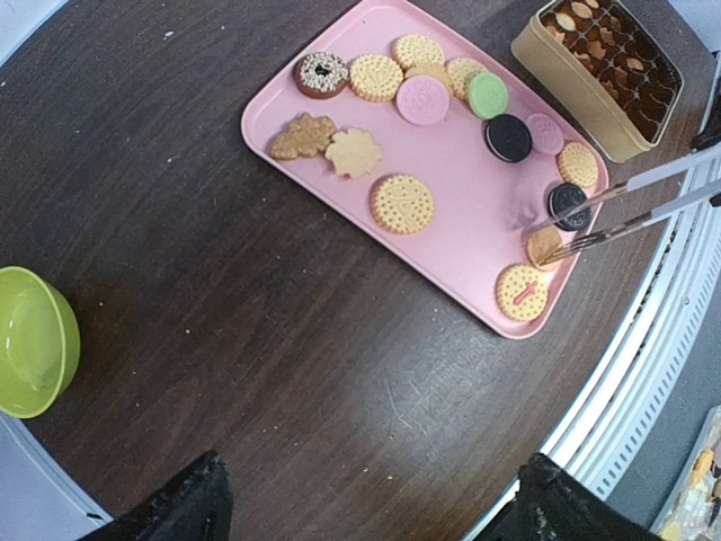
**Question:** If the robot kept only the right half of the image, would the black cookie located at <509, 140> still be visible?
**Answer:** yes

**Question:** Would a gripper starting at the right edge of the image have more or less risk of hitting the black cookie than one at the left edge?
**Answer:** more

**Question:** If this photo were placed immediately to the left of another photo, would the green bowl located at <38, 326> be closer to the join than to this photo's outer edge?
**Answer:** no

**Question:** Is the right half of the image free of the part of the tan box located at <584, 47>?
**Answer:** no

